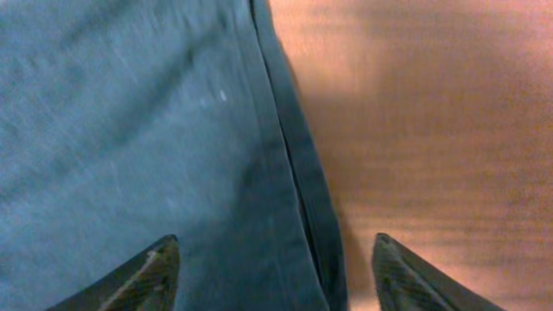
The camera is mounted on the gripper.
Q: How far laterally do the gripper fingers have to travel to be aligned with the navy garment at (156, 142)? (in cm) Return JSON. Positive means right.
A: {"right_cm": -7.0}
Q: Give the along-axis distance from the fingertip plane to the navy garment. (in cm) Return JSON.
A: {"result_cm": 8.1}
